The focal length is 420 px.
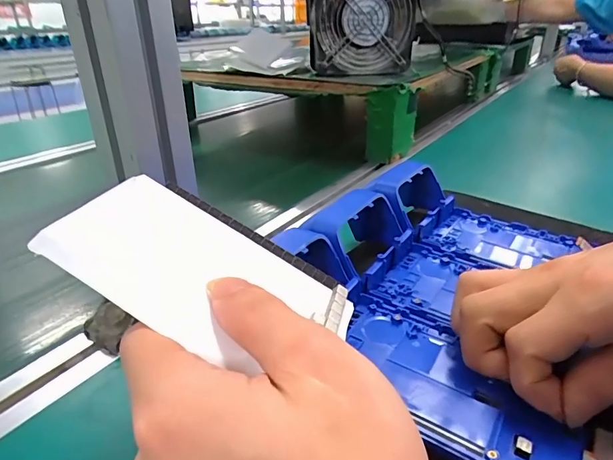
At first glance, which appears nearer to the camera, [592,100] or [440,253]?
[440,253]

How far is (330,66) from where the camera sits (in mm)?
629

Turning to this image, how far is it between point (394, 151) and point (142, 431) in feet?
1.714

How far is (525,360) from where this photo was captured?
187 mm

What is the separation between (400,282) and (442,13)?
1161 millimetres

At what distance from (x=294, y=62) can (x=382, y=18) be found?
0.503 ft

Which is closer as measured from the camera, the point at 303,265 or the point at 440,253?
the point at 303,265

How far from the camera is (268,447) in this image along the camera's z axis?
108mm

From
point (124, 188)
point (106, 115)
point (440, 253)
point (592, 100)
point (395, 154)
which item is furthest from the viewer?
point (592, 100)

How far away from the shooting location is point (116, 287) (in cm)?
15.0

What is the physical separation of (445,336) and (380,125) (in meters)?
0.367

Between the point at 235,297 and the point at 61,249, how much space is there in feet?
0.204

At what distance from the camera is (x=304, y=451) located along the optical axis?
108 mm

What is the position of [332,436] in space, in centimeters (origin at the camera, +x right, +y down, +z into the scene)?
(0.7, 5.5, 11.2)

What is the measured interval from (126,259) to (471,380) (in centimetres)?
17.8

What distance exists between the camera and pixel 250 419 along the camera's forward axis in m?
0.113

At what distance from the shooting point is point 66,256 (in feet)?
0.475

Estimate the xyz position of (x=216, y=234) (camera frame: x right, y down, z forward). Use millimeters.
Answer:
(-44, 2, 202)

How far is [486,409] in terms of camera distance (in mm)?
205

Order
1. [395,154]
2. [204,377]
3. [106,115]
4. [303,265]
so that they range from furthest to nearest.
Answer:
[395,154] > [106,115] > [303,265] > [204,377]

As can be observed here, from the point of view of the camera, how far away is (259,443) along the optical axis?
0.356 ft

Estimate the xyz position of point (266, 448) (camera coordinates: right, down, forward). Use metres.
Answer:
(-0.010, 0.056, 0.108)
